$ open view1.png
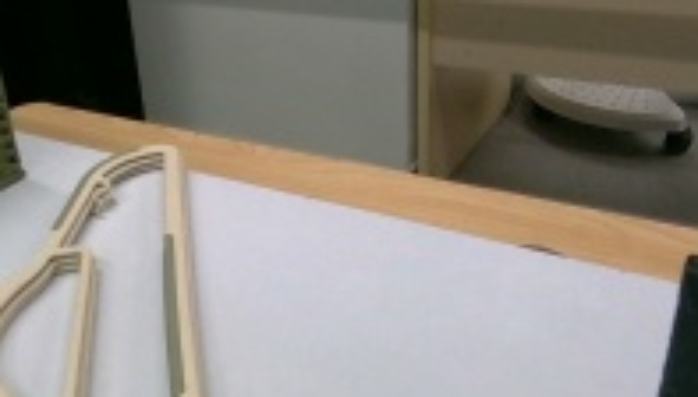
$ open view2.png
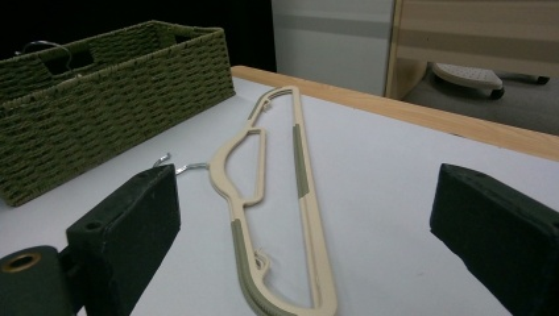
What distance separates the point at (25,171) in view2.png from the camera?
0.35 m
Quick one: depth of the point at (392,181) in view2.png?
0.32 m
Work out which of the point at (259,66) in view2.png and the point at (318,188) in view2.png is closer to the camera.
the point at (318,188) in view2.png
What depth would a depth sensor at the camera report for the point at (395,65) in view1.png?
1.61 m
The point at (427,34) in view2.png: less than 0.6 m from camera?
no
